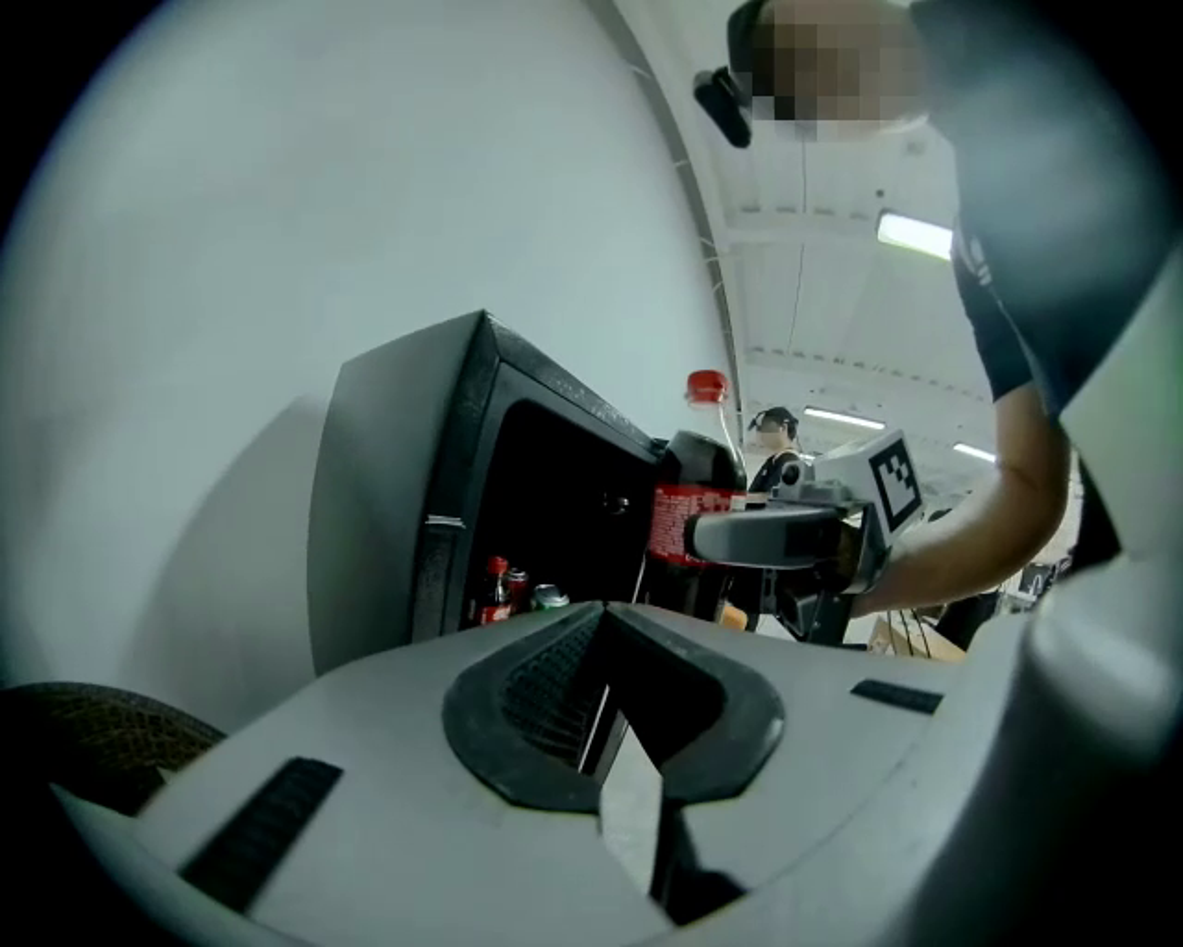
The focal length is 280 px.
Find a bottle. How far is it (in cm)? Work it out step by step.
Pixel: (699, 468)
Edges: (655, 488), (743, 501)
Span in the image = sqrt((743 - 655)^2 + (501 - 488)^2) = 89 px
Physical span: about 5.6 cm
Distance = focal length * physical span / span in the image = 280 * 5.6 / 89 = 17.6 cm
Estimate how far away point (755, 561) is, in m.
0.128
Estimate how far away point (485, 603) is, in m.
0.364
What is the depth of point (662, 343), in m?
1.327
